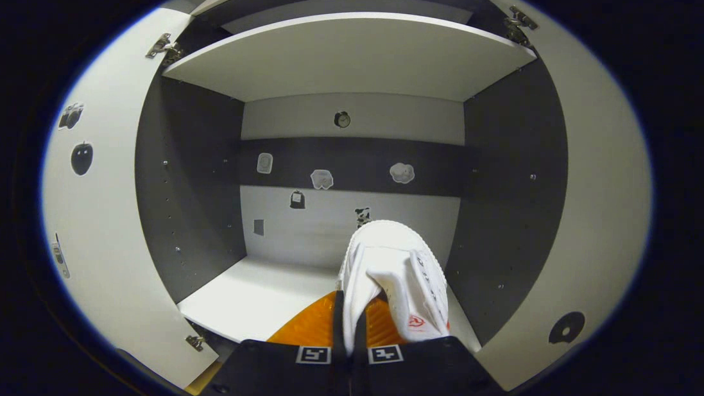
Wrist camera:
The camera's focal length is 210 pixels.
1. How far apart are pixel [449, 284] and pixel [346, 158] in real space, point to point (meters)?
0.359
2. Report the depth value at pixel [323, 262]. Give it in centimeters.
43.0
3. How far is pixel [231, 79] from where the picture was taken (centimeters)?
24.8
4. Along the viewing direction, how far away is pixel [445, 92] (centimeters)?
29.9
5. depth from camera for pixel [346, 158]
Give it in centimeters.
37.9
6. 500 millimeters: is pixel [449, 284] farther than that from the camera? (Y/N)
N
